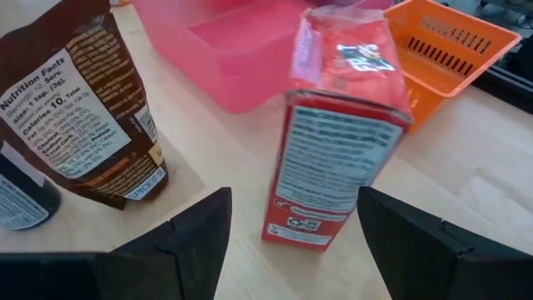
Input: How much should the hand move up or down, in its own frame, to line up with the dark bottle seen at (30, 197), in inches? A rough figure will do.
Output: Down 1 in.
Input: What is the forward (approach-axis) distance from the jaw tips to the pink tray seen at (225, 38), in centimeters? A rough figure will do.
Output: About 27 cm.
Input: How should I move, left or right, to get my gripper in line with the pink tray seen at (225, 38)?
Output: Left.
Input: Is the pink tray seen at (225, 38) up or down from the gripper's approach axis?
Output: Up.
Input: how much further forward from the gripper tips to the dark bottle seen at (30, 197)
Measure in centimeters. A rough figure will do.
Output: About 5 cm.
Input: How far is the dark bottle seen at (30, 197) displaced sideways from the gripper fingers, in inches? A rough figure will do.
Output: Left 6 in.
